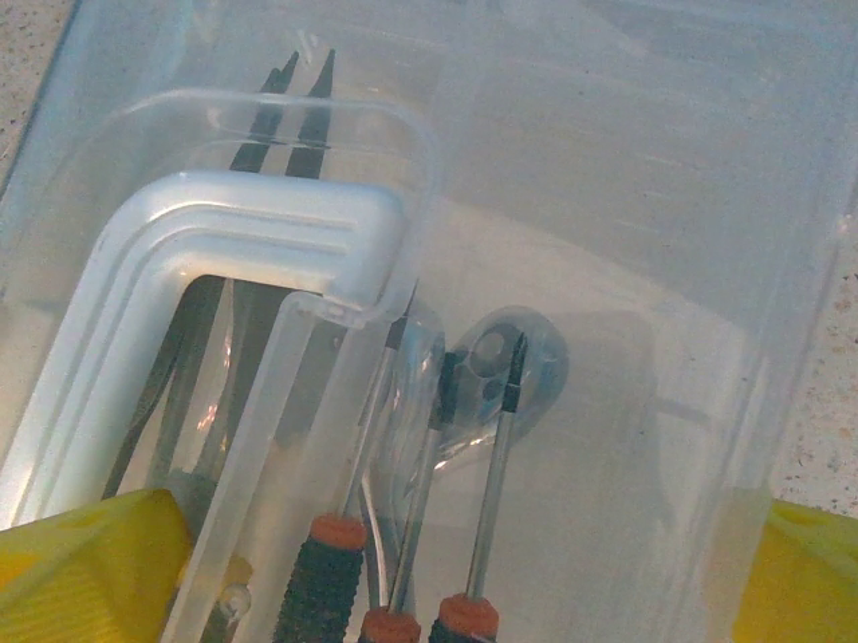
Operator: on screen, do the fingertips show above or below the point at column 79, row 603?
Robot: Above
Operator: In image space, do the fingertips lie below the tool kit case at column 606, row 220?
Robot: Yes
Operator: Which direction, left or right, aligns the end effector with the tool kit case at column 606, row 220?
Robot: Right
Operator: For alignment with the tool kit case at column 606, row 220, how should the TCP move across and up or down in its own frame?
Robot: 64 mm right, then 21 mm up
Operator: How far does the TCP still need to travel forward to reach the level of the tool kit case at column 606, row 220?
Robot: 125 mm
